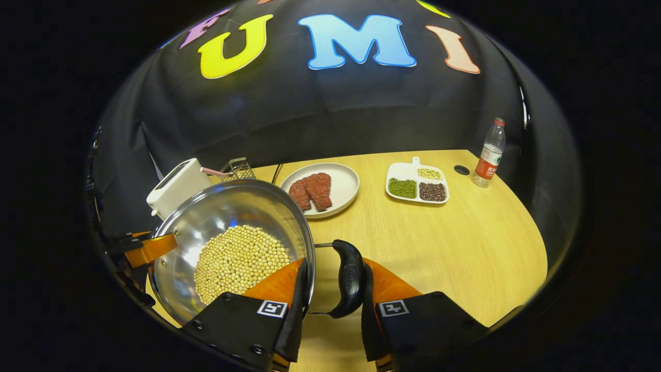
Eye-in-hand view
Prompt: How do the spot at (411, 246) and the spot at (408, 162) compare, which is closer to the camera?
Response: The spot at (411, 246).

Prompt: What's the range from the camera to the spot at (244, 131) in cm? No need to be exact.
Response: ~55 centimetres.

Prompt: which is nearer, the spot at (353, 160) or the spot at (280, 252)
Response: The spot at (280, 252).

Prompt: Measure how far the spot at (408, 162) and the spot at (411, 246) are from each other. (in cm) No need to be exact.
Response: ~33 centimetres.

Prompt: Can you tell how far the spot at (435, 283) is from the camera in cm? No need to be exact.
Response: ~19 centimetres.

Prompt: Give the depth of the spot at (280, 199) relative to the camera. (in cm) No need to be exact.
Response: ~19 centimetres.

Prompt: Measure how far the spot at (244, 131) and the spot at (435, 283) are from each other. (in cm) No need to be exact.
Response: ~76 centimetres.

